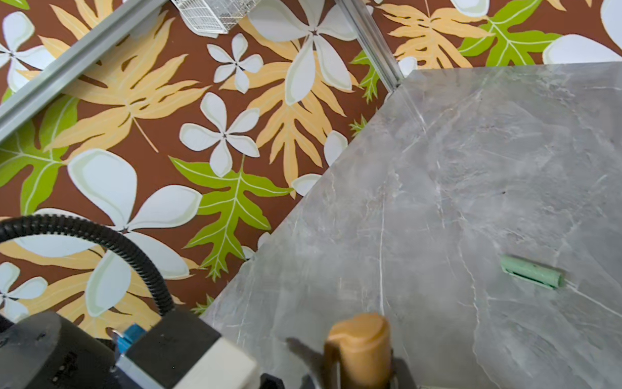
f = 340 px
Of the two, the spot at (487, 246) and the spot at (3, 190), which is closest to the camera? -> The spot at (487, 246)
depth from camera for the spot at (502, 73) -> Roughly 0.528 metres
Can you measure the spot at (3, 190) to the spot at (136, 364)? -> Roughly 0.574 metres
